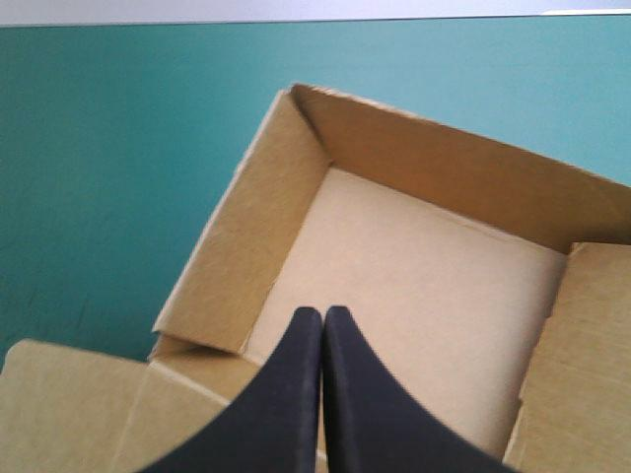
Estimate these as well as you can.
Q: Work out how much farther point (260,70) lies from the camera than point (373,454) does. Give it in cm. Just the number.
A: 41.1
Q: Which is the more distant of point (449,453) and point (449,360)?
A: point (449,360)
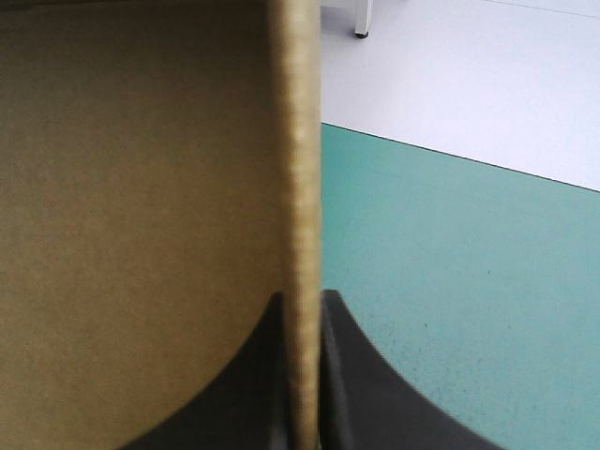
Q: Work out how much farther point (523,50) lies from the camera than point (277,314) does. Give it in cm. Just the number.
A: 55.7
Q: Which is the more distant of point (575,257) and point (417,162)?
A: point (417,162)
